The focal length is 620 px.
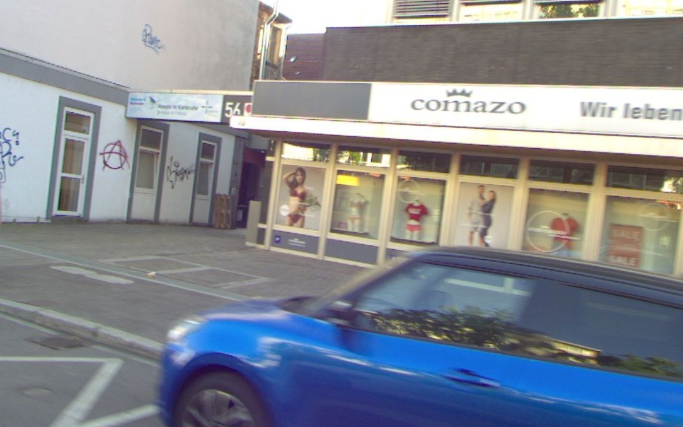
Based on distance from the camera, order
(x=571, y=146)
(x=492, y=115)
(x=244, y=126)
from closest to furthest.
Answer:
(x=571, y=146), (x=492, y=115), (x=244, y=126)

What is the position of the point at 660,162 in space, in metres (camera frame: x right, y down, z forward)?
(5.70, -0.88, 11.61)

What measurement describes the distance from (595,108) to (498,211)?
2875 millimetres

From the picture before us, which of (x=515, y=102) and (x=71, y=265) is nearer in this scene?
(x=71, y=265)

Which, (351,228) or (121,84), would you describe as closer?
(351,228)

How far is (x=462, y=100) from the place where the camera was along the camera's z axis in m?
12.2

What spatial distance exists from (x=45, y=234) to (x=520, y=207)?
10.5m

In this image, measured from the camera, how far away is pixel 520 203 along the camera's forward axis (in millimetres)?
12999

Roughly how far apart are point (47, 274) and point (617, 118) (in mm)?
9737

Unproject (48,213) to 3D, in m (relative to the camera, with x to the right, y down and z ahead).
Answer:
(-7.67, -0.01, 15.79)

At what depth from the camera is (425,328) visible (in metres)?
4.39

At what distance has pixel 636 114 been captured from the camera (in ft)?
35.9

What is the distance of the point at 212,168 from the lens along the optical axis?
21.9m

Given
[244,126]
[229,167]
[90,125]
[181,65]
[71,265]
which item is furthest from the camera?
[229,167]

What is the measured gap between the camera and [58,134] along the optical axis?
15.8 meters

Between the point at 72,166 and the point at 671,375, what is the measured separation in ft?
54.9

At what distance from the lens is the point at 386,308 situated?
399cm

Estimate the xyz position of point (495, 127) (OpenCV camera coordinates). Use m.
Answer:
(2.87, -1.55, 11.94)

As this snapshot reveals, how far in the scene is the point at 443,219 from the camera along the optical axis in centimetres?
1371

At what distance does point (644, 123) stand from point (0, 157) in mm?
13776

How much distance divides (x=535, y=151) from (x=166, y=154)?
12.0 meters

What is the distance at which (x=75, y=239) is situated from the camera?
13.5 metres

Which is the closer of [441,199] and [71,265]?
[71,265]
